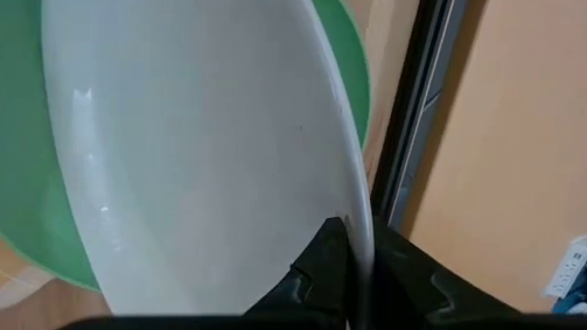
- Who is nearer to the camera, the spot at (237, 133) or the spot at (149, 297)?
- the spot at (237, 133)
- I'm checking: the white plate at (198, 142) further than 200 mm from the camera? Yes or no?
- no
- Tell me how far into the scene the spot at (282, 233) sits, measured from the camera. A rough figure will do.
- ~135 mm
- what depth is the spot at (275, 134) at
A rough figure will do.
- ~126 mm
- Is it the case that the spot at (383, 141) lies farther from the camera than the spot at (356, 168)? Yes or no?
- yes
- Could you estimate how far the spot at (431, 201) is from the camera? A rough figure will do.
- ~494 mm
